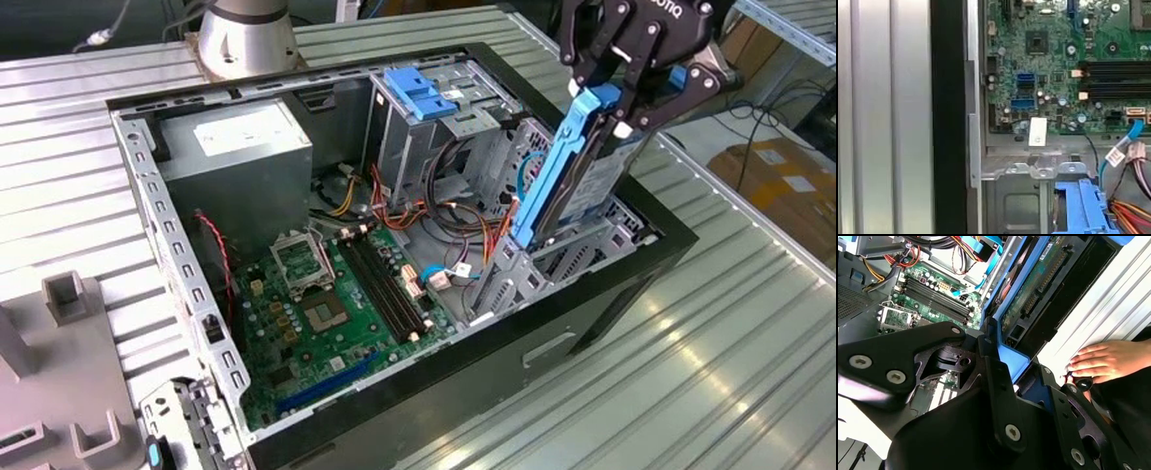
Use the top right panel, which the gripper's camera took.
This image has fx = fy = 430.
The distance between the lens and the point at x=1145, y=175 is 39.4 cm.
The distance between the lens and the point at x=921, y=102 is 44.0 cm.
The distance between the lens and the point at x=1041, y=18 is 39.9 cm.
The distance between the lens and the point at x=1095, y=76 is 38.6 cm.
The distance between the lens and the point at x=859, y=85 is 44.9 cm.
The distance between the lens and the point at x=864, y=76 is 44.8 cm.
